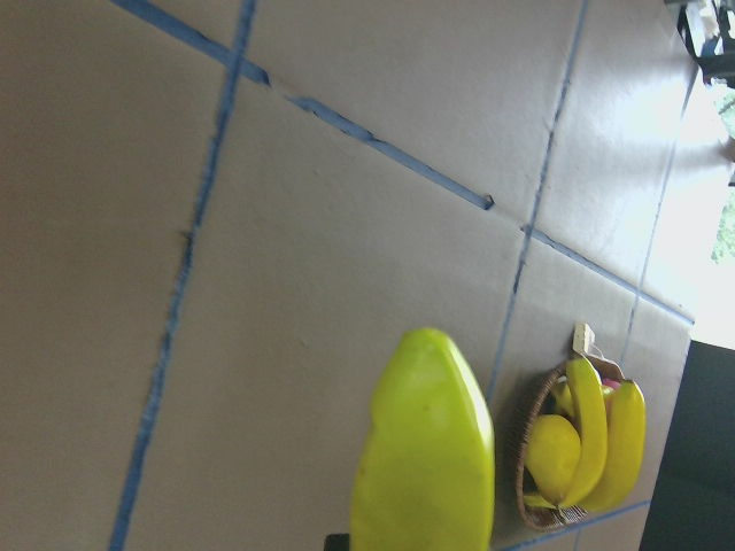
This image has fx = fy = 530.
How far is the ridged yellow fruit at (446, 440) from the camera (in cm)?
12.5
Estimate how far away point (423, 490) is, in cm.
11.9
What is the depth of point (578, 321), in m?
0.750
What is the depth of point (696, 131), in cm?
96.4
